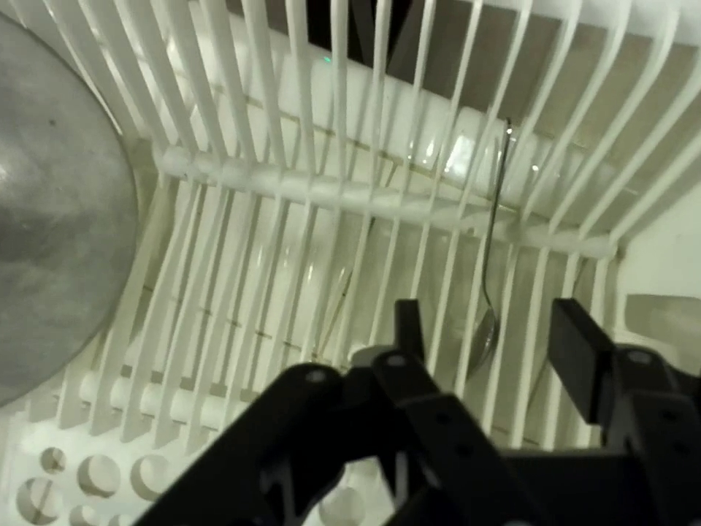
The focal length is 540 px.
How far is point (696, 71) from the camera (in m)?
0.18
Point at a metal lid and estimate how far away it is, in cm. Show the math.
Pixel: (25, 204)
Edge pixels: (30, 33), (30, 390)
Apparent size = 390 − 33 = 357 px
True size ≈ 14.1 cm
Distance = focal length × true size / apparent size = 540 × 14.1 / 357 = 21.3 cm
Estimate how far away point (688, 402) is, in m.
0.10
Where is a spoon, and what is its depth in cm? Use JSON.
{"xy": [484, 341], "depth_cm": 27.3}
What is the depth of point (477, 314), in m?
0.27
